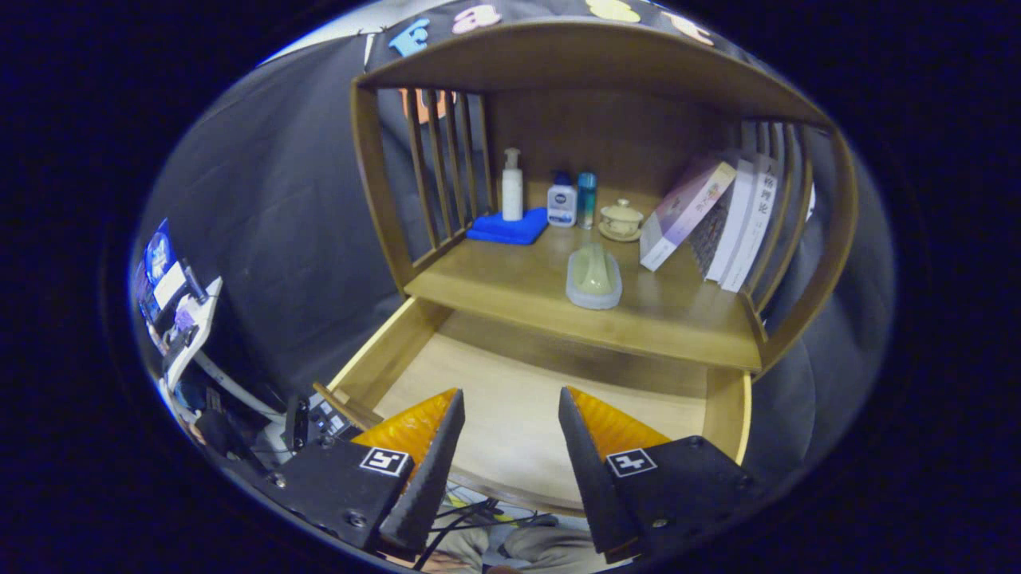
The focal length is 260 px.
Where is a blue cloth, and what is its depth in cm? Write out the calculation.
Position in the image: (490, 229)
Edge pixels: (466, 234), (547, 224)
Span in pixels = sqrt((547 - 466)^2 + (234 - 224)^2) = 82 px
Real span: about 16.4 cm
Distance from the camera = focal length * real span / span in pixels = 260 * 16.4 / 82 = 52.0 cm
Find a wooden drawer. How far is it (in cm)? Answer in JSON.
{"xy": [437, 349], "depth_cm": 42.5}
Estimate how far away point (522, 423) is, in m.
0.32
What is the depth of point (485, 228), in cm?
48.6
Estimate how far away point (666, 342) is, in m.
0.26
